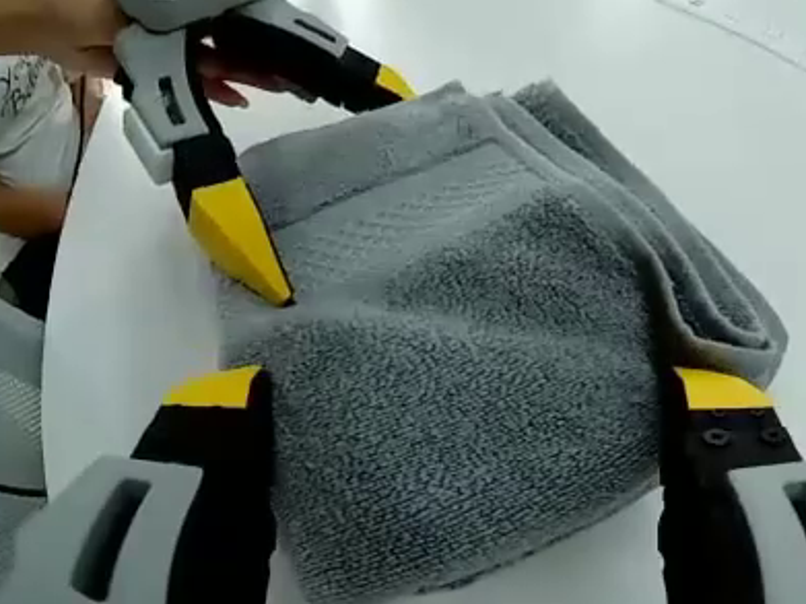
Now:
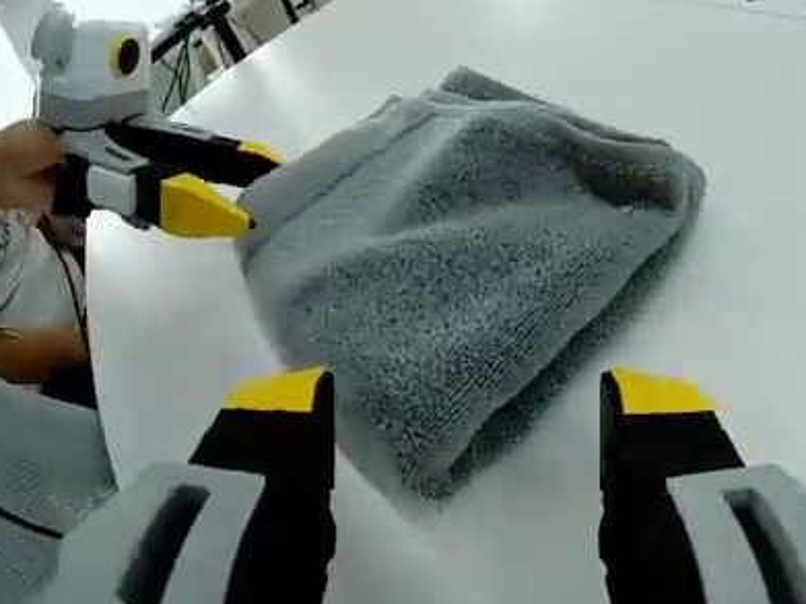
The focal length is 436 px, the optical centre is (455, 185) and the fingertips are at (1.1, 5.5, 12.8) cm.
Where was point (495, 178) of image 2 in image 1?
[549, 285]
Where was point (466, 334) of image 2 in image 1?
[439, 505]
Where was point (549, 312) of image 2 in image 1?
[548, 512]
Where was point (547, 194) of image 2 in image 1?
[605, 339]
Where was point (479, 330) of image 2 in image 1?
[456, 505]
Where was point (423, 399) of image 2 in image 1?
[359, 554]
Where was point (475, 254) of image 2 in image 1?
[488, 399]
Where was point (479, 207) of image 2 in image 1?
[516, 317]
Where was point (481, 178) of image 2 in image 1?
[531, 278]
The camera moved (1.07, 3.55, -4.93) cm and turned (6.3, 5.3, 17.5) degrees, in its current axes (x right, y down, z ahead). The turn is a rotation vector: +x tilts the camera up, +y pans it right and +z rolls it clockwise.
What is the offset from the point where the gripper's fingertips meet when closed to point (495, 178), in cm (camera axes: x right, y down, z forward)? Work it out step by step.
Match in image 1: (549, 285)
Lens distortion: small
With the camera's turn undone = (549, 285) rotated by (-6.3, -5.3, -17.5) degrees = (543, 306)
Shift in y = 306 − 178 = 128 px
Pixels from centre = 306 − 185 = 121 px
Depth = (focal length × move down − pixels from centre × move ahead) / shift = (436 × 3.55 − 121 × (-4.93)) / 128 = (1547.8 − (-596.53)) / 128 = 2144.33 / 128 = 16.8 cm
Right of the camera = (x − centre x) × depth / focal length = (495 − 455) × 16.8 / 436 = 1.5 cm
Down from the camera = (y − centre y) × depth / focal length = (178 − 185) × 16.8 / 436 = -0.3 cm
From the fingertips = (right, down, depth) − fingertips = (1.5, -0.3, 16.8) − (1.1, 5.5, 12.8) = (0.4, -5.8, 4.0) cm
Between the fingers? no
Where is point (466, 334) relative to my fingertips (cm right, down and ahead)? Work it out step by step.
Match in image 1: (439, 505)
Lens distortion: too large to triangulate
Estimated depth ≈ 13.4 cm
Right of the camera ≈ 0.4 cm
Down from the camera ≈ 4.8 cm
From the fingertips = (right, down, depth) − fingertips = (0.4, 4.8, 13.4) − (1.1, 5.5, 12.8) = (-0.7, -0.7, 0.6) cm
Between the fingers? maybe
